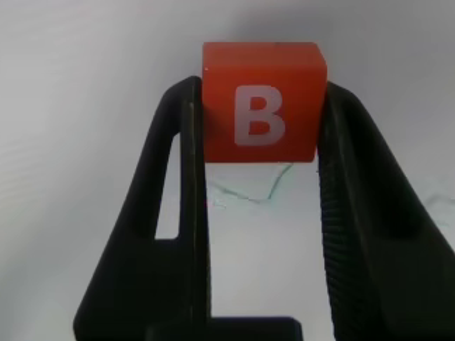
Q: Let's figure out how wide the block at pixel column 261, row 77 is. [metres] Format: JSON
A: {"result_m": 0.030}
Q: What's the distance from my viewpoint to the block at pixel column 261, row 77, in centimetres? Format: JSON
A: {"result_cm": 11.2}
